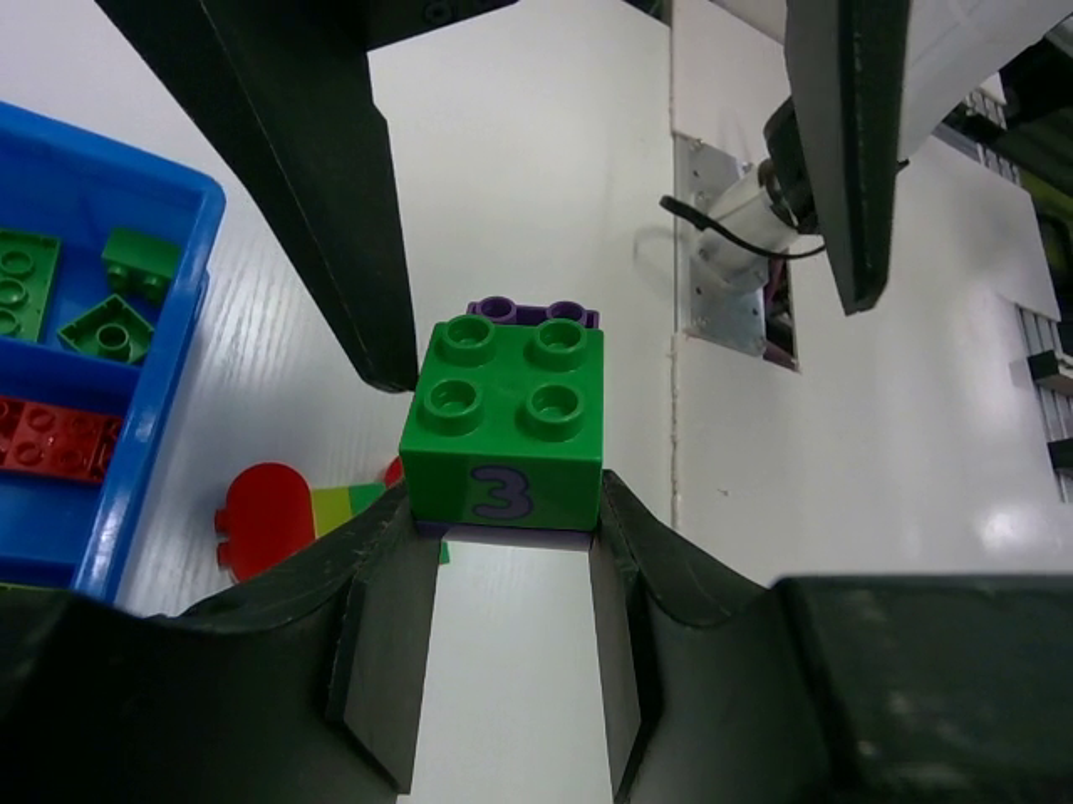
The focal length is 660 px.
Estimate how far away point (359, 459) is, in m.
0.372
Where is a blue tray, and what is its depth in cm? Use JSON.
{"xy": [72, 185], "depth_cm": 29.2}
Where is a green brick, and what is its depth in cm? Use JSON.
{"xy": [500, 448], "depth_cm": 10.2}
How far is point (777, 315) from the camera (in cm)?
57.2
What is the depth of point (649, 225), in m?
0.538
